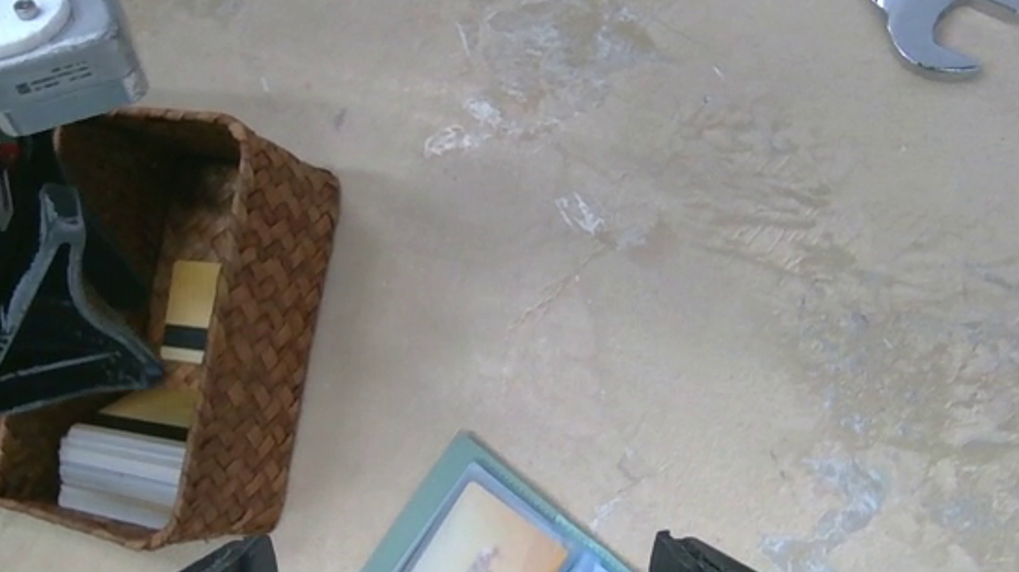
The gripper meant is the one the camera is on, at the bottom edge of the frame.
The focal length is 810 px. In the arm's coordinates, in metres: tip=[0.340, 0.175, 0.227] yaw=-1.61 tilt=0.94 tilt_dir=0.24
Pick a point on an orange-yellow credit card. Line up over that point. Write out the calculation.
Orange-yellow credit card: pixel (490, 559)
Where the gripper would land: (646, 525)
Error right in the picture ≈ -0.067 m
Error up in the picture ≈ -0.015 m
Picture right, in the arm's axes = (cos(yaw), sin(yaw)) = (cos(-1.61), sin(-1.61)) = (-0.039, -0.999)
Picture up, in the arm's axes = (-sin(yaw), cos(yaw)) = (0.999, -0.039)
Move = error right × picture right + error up × picture up = -0.067 × (-0.039, -0.999) + (-0.015) × (0.999, -0.039) = (-0.012, 0.068) m
Target = tip + move = (0.340, 0.175) + (-0.012, 0.068) = (0.328, 0.243) m
Distance to move = √((-0.012)² + 0.068²) = 0.069 m
Lined up already (within 0.02 m)? 0.069 ≥ 0.02, so no
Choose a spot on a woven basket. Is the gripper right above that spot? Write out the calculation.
Woven basket: pixel (200, 192)
Where the gripper would land: (646, 525)
Error right in the picture ≈ -0.232 m
Error up in the picture ≈ 0.179 m
Picture right, in the arm's axes = (cos(yaw), sin(yaw)) = (cos(-1.61), sin(-1.61)) = (-0.039, -0.999)
Picture up, in the arm's axes = (-sin(yaw), cos(yaw)) = (0.999, -0.039)
Move = error right × picture right + error up × picture up = -0.232 × (-0.039, -0.999) + 0.179 × (0.999, -0.039) = (0.188, 0.225) m
Target = tip + move = (0.340, 0.175) + (0.188, 0.225) = (0.528, 0.400) m
Distance to move = √(0.188² + 0.225²) = 0.293 m
Lined up (within 0.02 m)? 0.293 ≥ 0.02, so no
